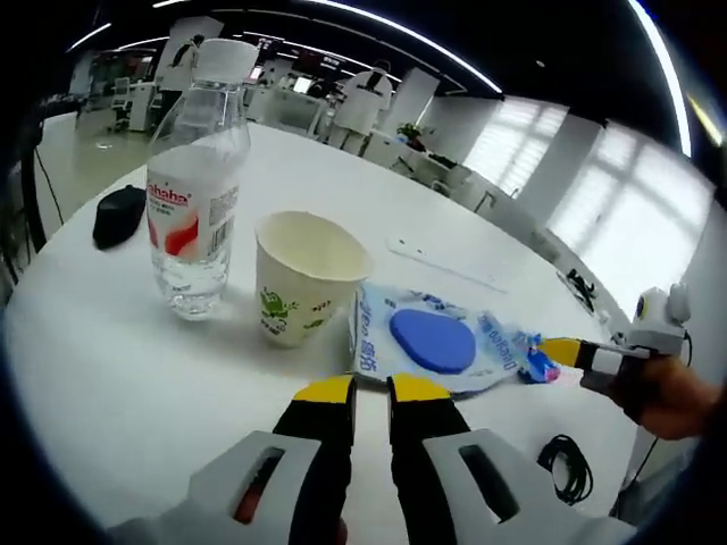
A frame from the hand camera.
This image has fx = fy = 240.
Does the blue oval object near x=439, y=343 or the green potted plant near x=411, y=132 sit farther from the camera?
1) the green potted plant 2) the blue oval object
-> 1
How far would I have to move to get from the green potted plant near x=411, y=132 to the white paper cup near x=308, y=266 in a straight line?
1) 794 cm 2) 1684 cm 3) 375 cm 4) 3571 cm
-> 3
